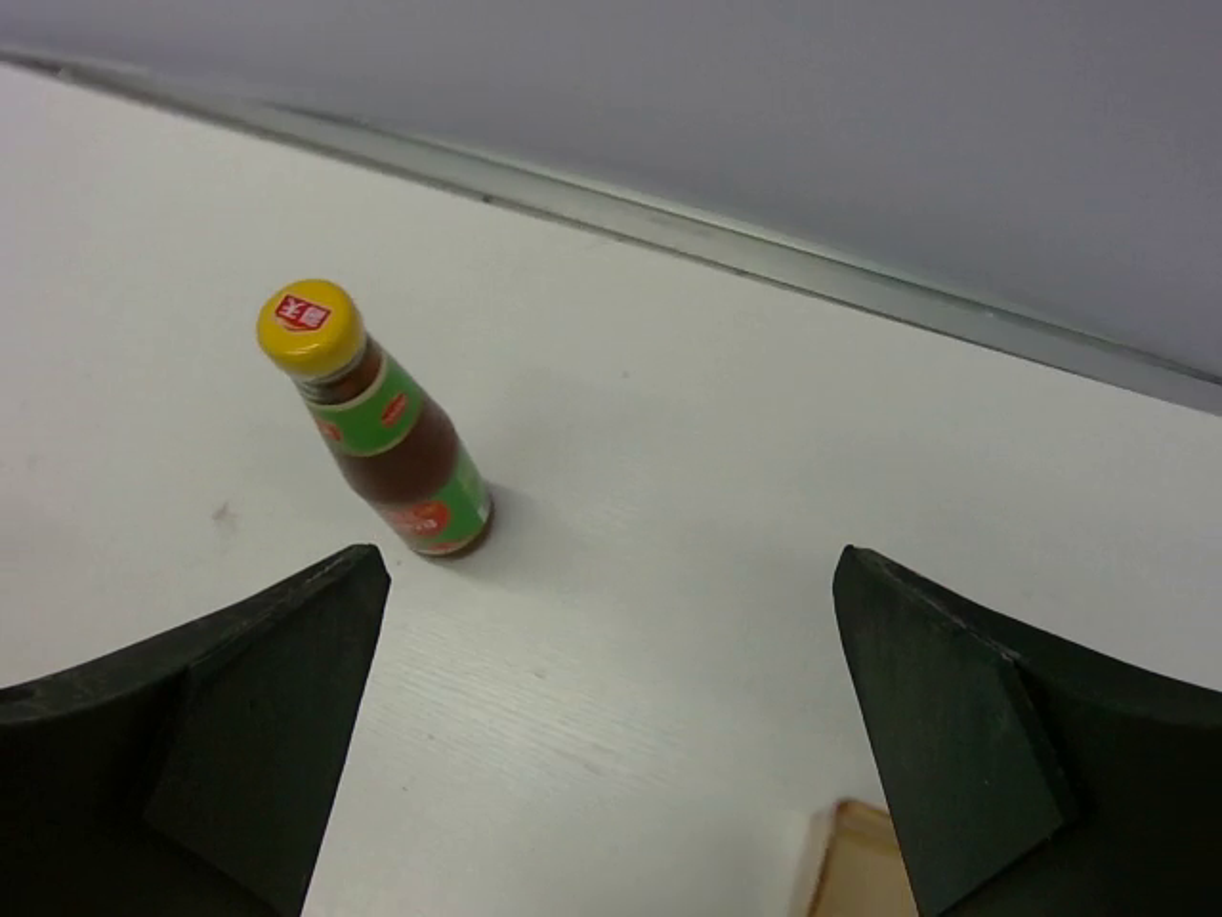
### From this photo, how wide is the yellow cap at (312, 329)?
Roughly 1.2in.

